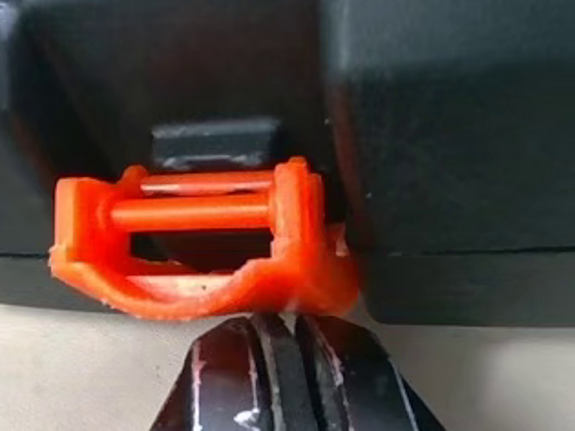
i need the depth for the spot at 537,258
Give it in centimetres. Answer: Maybe 8.1 cm.
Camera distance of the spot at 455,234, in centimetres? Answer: Maybe 7.9 cm.
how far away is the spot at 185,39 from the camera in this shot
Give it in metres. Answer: I'd say 0.072 m.
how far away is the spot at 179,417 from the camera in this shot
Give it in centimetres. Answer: It's 7.0 cm away.
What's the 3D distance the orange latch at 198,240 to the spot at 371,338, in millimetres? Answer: About 22 mm, straight-line.
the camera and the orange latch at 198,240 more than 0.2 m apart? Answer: No
